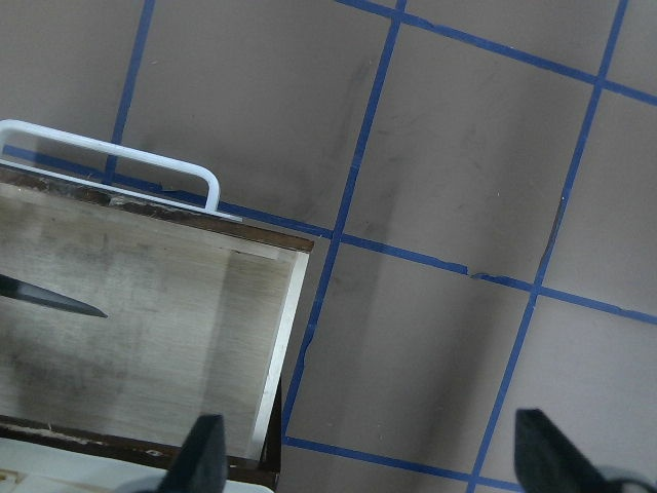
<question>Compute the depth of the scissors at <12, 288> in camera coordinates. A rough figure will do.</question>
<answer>It's roughly 373 mm from the lens.</answer>
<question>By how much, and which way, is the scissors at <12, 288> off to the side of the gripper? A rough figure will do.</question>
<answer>264 mm left, roughly.</answer>
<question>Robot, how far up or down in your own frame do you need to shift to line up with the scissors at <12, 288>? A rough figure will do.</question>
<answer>The scissors at <12, 288> are 6 mm up.</answer>
